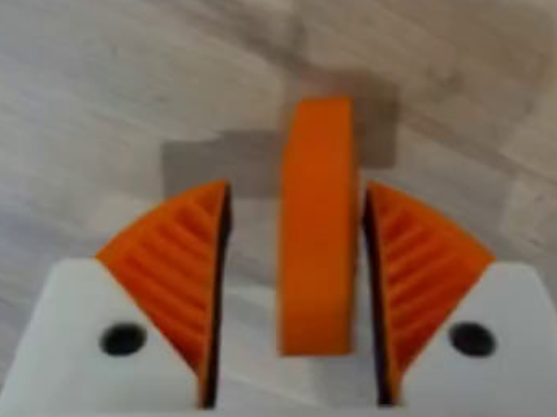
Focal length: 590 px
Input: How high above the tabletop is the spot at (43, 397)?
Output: 5.9 inches
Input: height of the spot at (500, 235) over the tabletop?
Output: 0.0 inches
